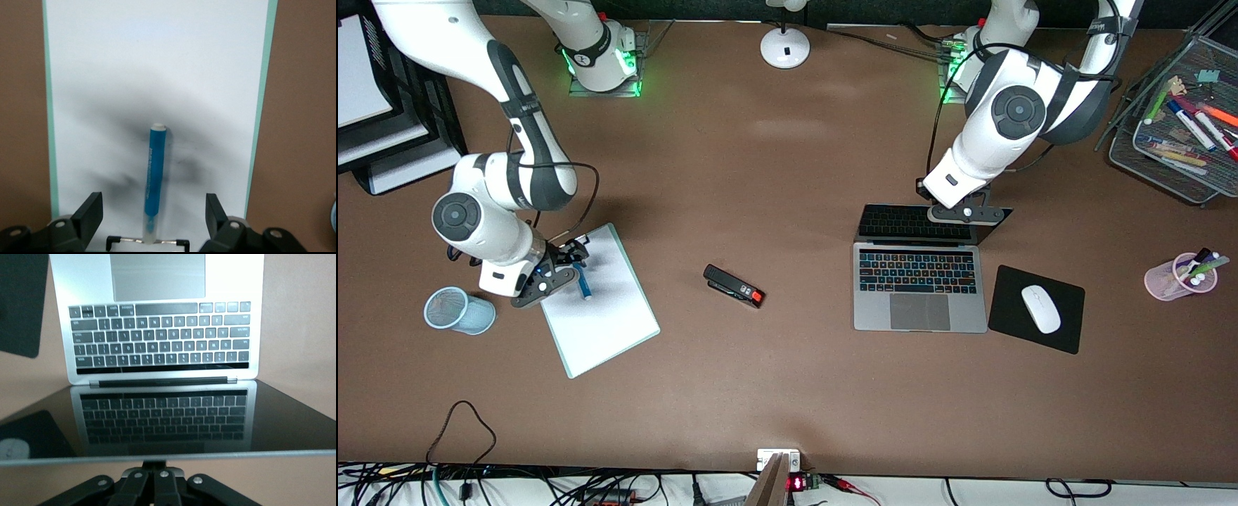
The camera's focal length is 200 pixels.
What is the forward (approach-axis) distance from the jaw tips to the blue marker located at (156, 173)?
4.6 cm.
